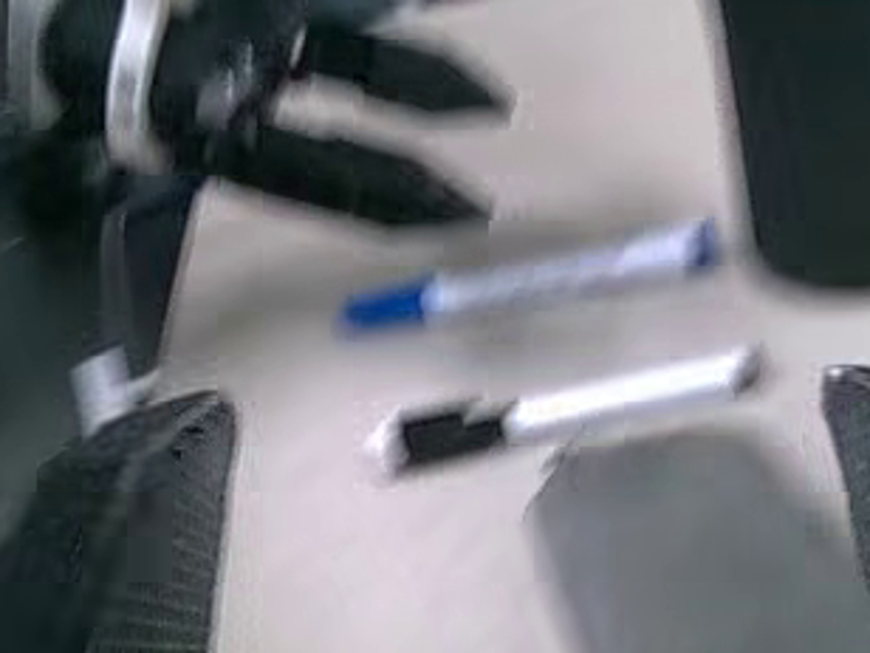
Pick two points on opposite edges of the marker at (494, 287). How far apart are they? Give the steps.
Actual span ≈ 13.4 cm
Edges: (342, 318), (719, 243)
Span in the image = sqrt((719 - 342)^2 + (318 - 243)^2) = 384 px
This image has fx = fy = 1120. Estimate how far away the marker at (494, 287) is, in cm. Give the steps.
Depth = focal length * actual span / span in the image = 1120 * 13.4 / 384 = 39.1 cm
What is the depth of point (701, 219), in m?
0.405
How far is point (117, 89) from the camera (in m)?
0.337
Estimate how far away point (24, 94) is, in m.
0.359
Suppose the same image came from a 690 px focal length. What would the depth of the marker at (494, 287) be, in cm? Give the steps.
Depth = focal length * actual span / span in the image = 690 * 13.4 / 384 = 24.1 cm
